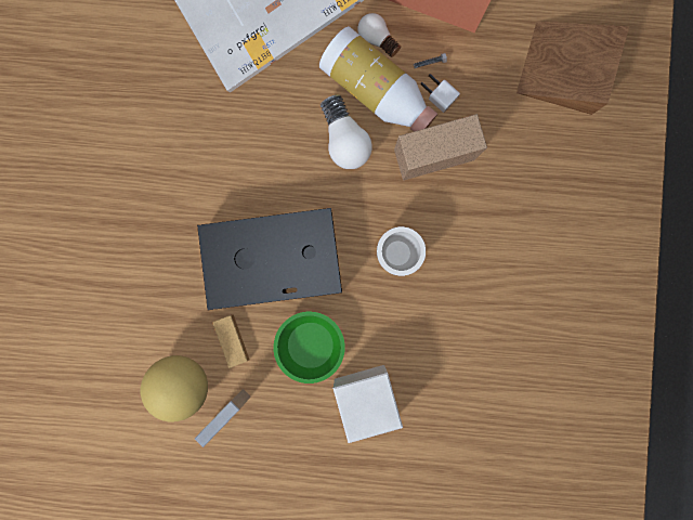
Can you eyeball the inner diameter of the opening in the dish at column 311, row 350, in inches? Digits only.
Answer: 2.6
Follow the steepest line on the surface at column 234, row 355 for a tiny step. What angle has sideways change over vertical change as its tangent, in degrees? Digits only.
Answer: 90
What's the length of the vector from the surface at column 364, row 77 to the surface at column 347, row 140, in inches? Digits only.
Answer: 2.6
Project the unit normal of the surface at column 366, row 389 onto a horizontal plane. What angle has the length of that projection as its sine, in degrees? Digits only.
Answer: 0
